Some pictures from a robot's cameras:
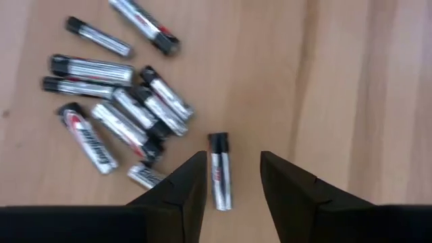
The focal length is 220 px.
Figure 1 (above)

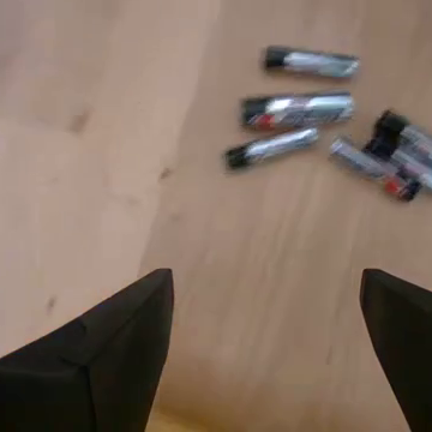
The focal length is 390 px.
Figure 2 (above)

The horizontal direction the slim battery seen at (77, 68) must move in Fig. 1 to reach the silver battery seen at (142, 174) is right.
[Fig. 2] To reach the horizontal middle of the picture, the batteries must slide left.
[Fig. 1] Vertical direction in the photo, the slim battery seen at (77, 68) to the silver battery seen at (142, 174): down.
